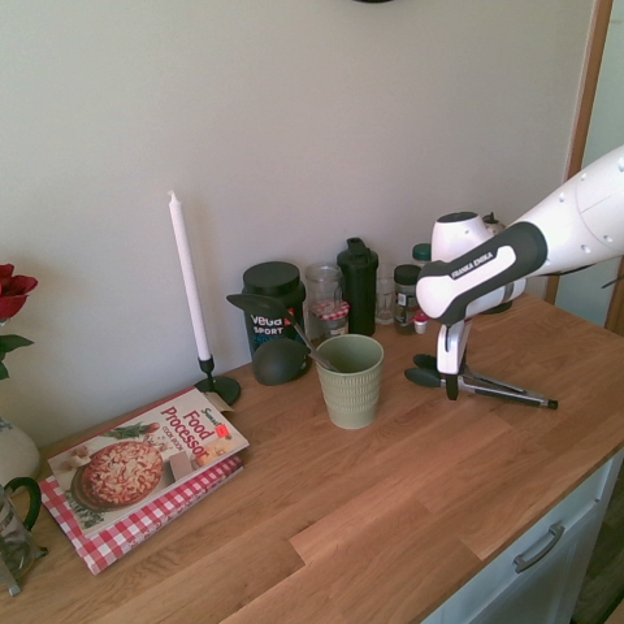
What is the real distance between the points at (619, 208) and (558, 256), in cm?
9.5
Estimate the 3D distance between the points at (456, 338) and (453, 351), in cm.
2.3
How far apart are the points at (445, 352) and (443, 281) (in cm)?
18.2
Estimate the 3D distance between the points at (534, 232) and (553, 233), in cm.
2.0
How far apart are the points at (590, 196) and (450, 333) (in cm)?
37.2
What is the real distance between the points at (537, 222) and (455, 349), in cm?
31.4
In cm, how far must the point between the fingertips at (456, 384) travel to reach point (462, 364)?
4.5
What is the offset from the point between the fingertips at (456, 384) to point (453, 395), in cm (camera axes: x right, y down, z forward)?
-1.5, 1.6, -4.4
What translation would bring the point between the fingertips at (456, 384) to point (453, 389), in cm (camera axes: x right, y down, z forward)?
-1.8, 0.2, -5.6
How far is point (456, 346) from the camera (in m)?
0.861
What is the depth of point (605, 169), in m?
0.526
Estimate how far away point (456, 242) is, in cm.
82.4
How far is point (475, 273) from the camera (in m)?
0.675
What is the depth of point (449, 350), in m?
0.864
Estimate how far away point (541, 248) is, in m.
0.594
